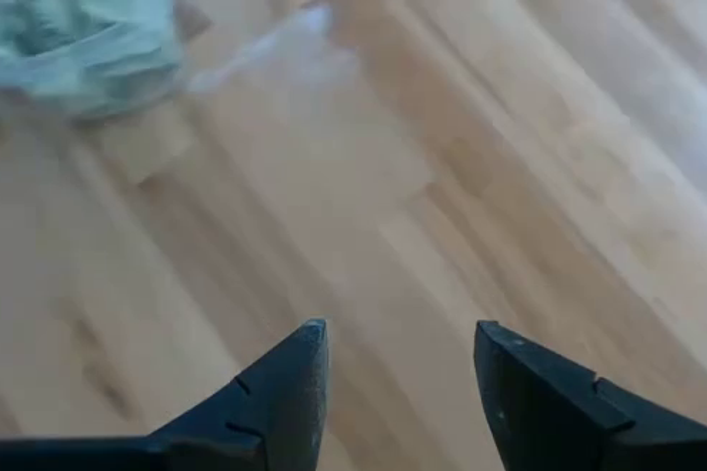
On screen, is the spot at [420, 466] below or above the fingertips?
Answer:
Below
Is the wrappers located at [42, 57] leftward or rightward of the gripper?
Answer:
Left
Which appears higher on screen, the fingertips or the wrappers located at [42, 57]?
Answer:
The wrappers located at [42, 57]
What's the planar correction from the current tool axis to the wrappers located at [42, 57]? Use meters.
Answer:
0.151 meters left, 0.067 meters up
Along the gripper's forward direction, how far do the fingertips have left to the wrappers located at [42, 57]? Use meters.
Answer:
0.122 meters
